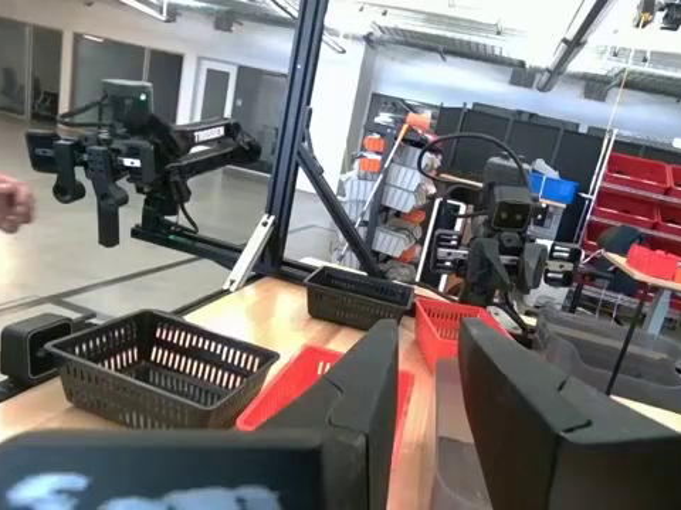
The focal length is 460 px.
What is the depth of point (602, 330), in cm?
62.9
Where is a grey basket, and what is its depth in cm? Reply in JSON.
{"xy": [589, 347], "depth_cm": 61.4}
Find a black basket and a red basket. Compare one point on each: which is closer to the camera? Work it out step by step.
Black basket: at (353, 299), depth ≈ 64.3 cm
Red basket: at (434, 344), depth ≈ 55.5 cm
Compare the depths: 55.5 < 64.3
Answer: red basket
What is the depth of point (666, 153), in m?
3.402
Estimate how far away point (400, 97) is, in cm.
402.1
